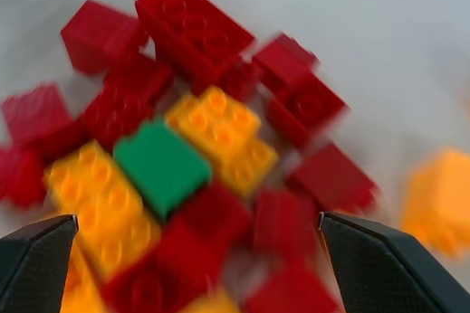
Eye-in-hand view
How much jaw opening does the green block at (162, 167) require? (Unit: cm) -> 4.0 centimetres.
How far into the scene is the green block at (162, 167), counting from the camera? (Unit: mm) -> 161 millimetres.
